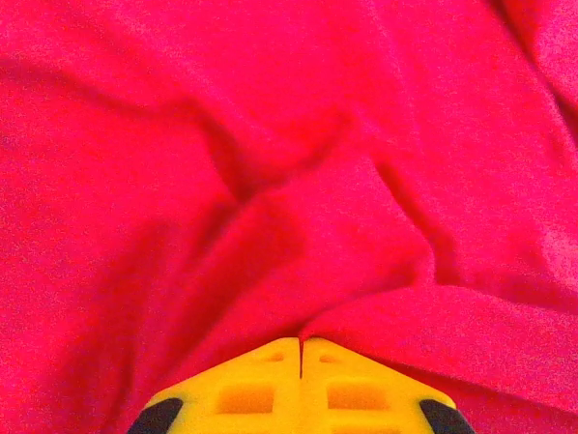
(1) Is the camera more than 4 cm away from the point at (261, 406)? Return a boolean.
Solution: true
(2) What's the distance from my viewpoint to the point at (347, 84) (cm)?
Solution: It's 16.3 cm away.
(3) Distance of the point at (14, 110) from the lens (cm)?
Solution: Around 11.5 cm.
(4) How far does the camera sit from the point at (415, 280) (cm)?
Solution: 14.1 cm.
